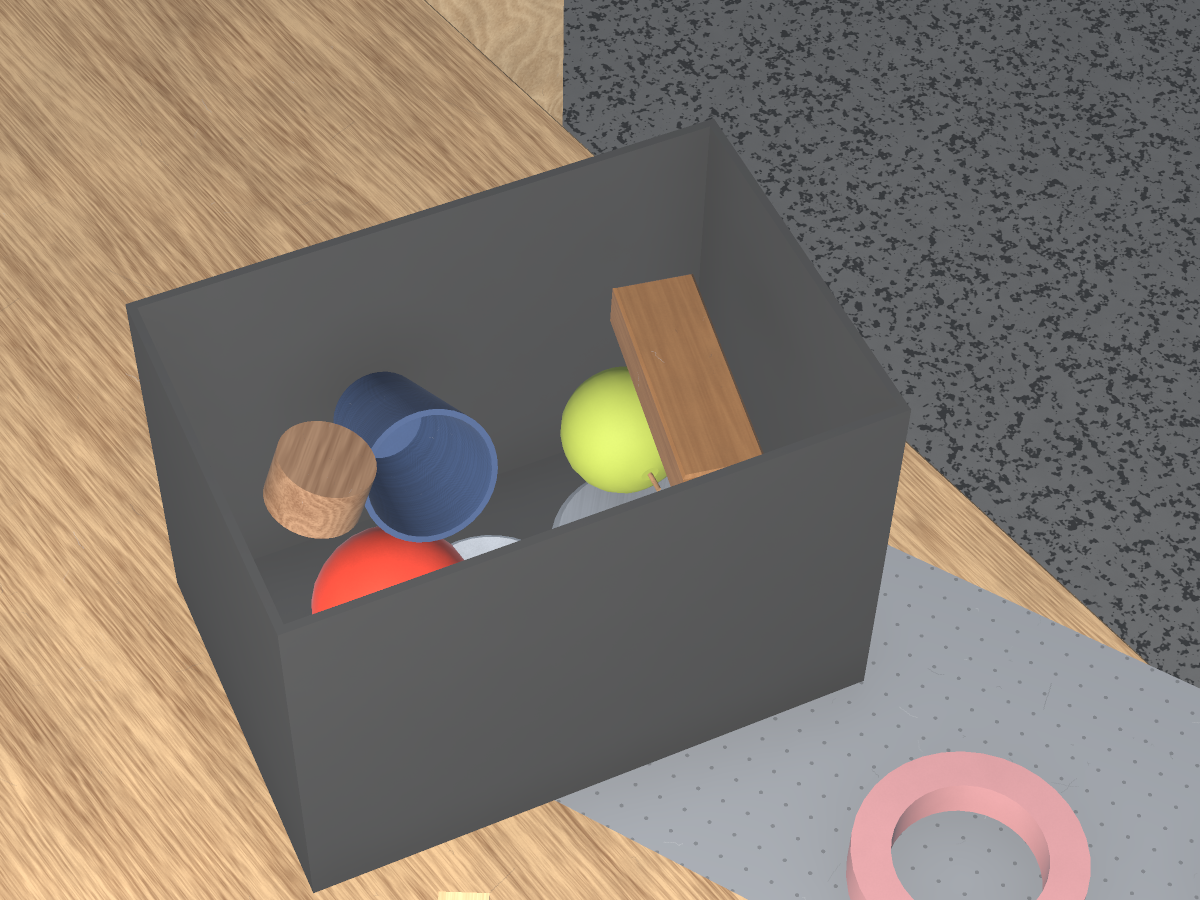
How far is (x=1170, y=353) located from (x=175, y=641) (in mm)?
1287

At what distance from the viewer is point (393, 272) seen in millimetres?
1267

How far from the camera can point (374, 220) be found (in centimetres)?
154.6

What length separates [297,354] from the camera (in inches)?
50.46

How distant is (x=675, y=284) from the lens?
1289mm

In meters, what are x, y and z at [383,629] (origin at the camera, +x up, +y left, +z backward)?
(-0.077, 0.092, -1.129)

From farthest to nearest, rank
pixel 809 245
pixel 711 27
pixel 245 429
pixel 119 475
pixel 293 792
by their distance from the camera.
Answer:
pixel 711 27 > pixel 809 245 > pixel 119 475 > pixel 245 429 > pixel 293 792

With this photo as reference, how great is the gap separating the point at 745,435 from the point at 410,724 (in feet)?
0.674

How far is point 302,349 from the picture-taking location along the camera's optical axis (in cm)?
128.0

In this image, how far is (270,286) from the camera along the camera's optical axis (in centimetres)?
123.7

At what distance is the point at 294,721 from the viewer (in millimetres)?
1153

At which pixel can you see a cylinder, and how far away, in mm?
(319, 479), 1203 mm

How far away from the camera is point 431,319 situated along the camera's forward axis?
130.6 centimetres

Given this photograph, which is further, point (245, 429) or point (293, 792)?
point (245, 429)

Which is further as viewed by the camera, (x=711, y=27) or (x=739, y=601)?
(x=711, y=27)

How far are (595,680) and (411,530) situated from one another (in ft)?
0.380

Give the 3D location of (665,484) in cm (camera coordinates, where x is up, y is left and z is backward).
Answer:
(-1.7, -3.3, -132.5)

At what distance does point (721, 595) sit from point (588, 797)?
0.144 metres
